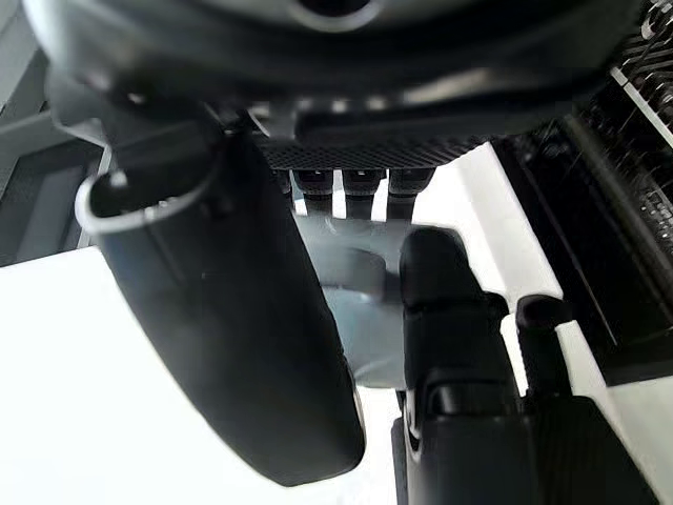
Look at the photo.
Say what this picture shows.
It is a close-up view of black robotic gripper parts over a bright white surface, with a translucent grey object behind them and dark equipment off to the sides.

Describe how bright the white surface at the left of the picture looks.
It is overexposed, appearing as a nearly featureless bright white area.

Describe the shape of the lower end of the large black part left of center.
It is a blunt end with rounded corners.

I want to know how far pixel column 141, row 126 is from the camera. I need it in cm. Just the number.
4.7

